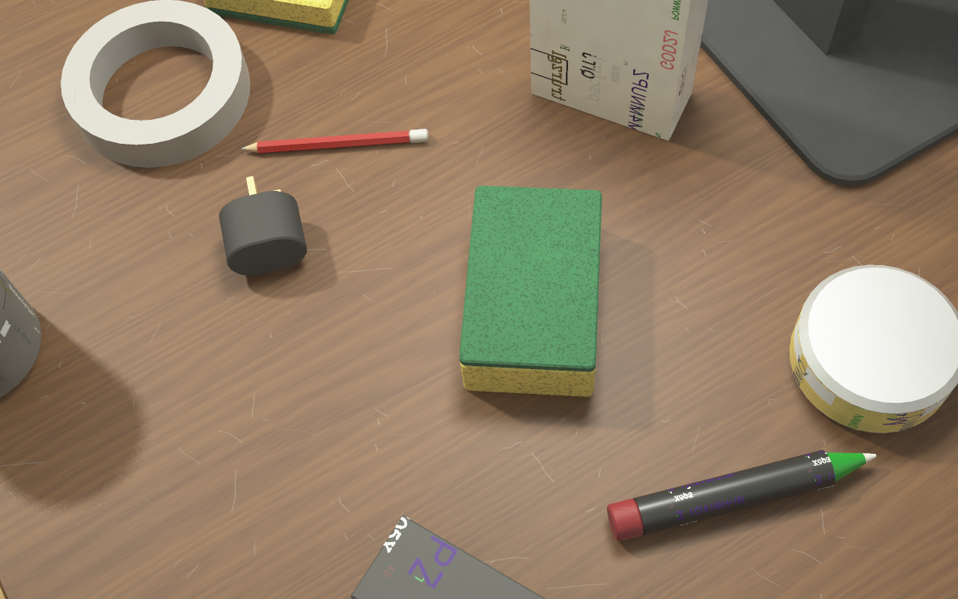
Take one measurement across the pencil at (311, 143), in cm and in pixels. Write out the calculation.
Physical span ≈ 11.3 cm
Edge pixels: (242, 148), (427, 135)
Apparent span = √((427 − 242)² + (148 − 135)²) = 185 px
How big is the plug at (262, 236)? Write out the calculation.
Physical span ≈ 5.6 cm
Edge pixels: (251, 176), (270, 272)
Apparent span = √((270 − 251)² + (272 − 176)²) = 98 px
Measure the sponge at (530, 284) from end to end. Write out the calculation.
Physical span ≈ 11.3 cm
Edge pixels: (526, 393), (534, 188)
Apparent span = √((534 − 526)² + (393 − 188)²) = 205 px
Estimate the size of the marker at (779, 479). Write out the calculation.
Physical span ≈ 14.1 cm
Edge pixels: (610, 523), (875, 455)
Apparent span = √((875 − 610)² + (523 − 455)²) = 274 px
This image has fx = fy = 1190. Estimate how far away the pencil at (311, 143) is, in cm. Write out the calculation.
Depth = focal length × physical span / apparent span = 1190 × 11.3 / 185 = 72.7 cm
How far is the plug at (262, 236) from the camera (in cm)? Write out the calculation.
Depth = focal length × physical span / apparent span = 1190 × 5.6 / 98 = 68.0 cm
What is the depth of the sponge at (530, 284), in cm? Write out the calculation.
Depth = focal length × physical span / apparent span = 1190 × 11.3 / 205 = 65.6 cm
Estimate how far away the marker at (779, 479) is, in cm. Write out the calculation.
Depth = focal length × physical span / apparent span = 1190 × 14.1 / 274 = 61.2 cm
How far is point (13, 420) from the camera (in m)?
0.649
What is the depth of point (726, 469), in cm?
61.6
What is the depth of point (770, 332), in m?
0.651
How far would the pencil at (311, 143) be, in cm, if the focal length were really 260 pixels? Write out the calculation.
Depth = focal length × physical span / apparent span = 260 × 11.3 / 185 = 15.9 cm
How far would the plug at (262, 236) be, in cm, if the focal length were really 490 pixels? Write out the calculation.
Depth = focal length × physical span / apparent span = 490 × 5.6 / 98 = 28.0 cm
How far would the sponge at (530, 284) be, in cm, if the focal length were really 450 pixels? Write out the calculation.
Depth = focal length × physical span / apparent span = 450 × 11.3 / 205 = 24.8 cm
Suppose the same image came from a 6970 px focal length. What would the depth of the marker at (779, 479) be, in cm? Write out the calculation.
Depth = focal length × physical span / apparent span = 6970 × 14.1 / 274 = 358.7 cm
